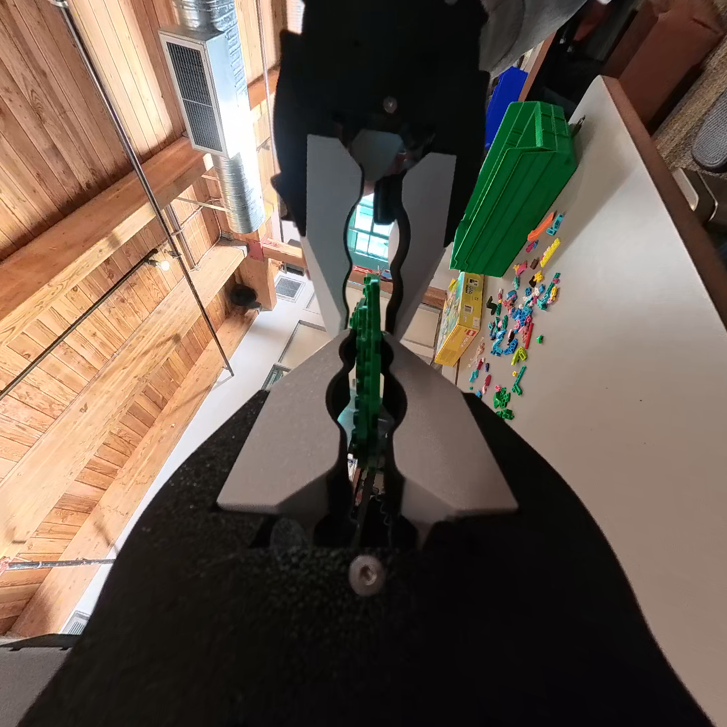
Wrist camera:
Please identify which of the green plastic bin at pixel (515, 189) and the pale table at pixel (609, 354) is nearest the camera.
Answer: The pale table, I think.
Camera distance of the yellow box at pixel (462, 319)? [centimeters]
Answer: Close to 81.3 cm.
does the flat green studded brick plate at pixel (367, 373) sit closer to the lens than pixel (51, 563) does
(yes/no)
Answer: yes
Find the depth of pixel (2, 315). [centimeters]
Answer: Close to 178.0 cm.
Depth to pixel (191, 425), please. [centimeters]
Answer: 408.4 cm or so.
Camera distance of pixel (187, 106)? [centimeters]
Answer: It's roughly 228.3 cm from the lens.
